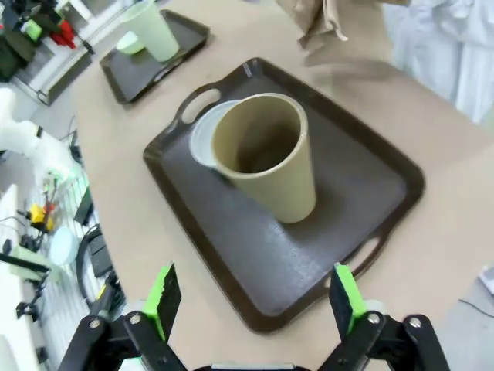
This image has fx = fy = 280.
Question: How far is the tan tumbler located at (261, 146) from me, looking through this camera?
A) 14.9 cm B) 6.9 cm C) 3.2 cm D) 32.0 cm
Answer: D

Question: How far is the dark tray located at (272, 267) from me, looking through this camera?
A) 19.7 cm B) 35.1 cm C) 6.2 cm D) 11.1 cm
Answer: B

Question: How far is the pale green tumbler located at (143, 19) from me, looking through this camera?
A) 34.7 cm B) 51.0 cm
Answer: B

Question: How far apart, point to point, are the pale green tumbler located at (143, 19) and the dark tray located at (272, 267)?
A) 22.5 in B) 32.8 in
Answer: A

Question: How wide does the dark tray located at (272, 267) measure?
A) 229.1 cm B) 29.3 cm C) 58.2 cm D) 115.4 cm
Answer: B

